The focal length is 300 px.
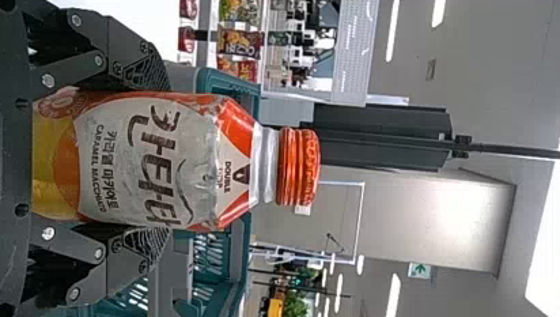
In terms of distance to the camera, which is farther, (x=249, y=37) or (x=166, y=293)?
(x=249, y=37)

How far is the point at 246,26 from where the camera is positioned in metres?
1.556

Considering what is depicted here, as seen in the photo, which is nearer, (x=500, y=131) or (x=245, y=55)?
(x=245, y=55)

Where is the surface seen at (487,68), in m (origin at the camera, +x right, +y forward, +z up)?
(1.961, 2.759, 0.850)

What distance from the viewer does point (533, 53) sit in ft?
7.292

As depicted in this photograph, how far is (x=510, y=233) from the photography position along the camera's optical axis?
84.64 inches

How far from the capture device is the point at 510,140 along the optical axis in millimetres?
2293

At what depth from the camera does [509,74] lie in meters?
2.454

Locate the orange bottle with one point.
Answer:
(161,162)

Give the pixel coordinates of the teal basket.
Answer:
(233, 90)

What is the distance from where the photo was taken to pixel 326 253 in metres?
2.434

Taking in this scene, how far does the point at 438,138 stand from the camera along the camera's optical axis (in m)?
1.473

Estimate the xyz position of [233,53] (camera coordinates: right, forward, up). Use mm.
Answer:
(-247, 1547, 553)

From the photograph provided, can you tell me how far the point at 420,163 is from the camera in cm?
157.4

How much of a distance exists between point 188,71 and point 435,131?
1.491 metres

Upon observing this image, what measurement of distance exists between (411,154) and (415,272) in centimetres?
233.6

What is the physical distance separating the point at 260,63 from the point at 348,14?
54.4 centimetres

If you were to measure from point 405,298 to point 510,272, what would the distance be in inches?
75.09

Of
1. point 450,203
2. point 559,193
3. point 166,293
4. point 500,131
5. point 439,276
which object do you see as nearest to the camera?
point 166,293
